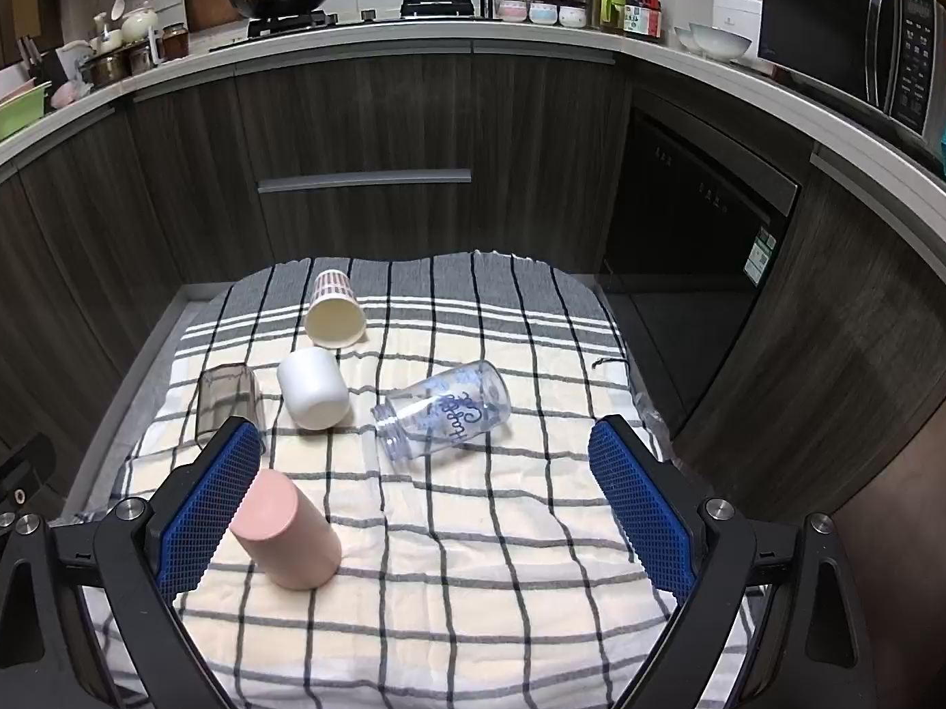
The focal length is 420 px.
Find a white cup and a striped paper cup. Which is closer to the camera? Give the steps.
White cup: at (314, 388), depth ~ 38.5 cm
Striped paper cup: at (334, 310), depth ~ 48.2 cm
Comparison: 38.5 < 48.2
Closer: white cup
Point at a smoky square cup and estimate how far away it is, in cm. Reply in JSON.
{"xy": [227, 394], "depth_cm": 38.3}
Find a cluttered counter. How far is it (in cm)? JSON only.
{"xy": [350, 32], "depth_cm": 80.4}
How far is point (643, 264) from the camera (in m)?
0.906
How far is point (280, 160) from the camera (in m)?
1.028
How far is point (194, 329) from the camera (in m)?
0.537
